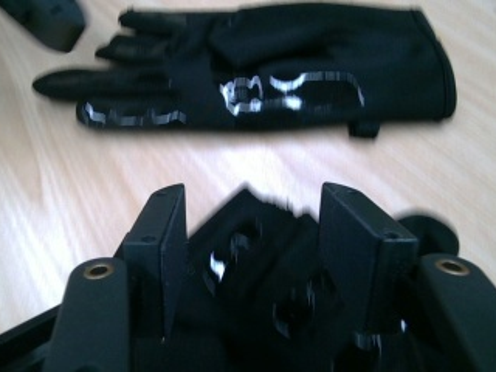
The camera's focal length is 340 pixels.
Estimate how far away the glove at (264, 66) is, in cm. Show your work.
Physical size: about 18.7 cm
Opposite edges: (114, 62), (452, 73)
Size in the image = sqrt((452 - 114)^2 + (73 - 62)^2) = 338 px
Distance = focal length * physical size / size in the image = 340 * 18.7 / 338 = 18.8 cm
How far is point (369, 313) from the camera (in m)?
0.07
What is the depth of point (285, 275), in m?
0.12
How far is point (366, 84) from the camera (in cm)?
17.2
